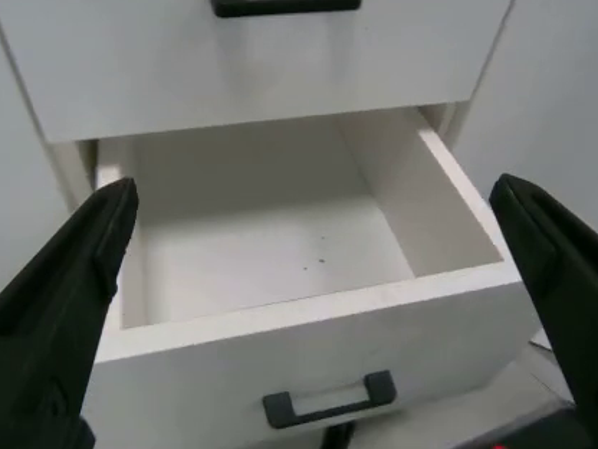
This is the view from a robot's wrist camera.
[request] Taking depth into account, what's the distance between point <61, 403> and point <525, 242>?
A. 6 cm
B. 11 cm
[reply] B
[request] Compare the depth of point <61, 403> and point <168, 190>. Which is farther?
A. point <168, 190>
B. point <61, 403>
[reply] A
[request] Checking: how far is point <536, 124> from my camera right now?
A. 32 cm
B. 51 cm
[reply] B
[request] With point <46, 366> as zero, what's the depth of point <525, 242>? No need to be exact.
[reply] 4 cm
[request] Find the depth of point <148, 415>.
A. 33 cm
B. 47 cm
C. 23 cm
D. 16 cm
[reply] A
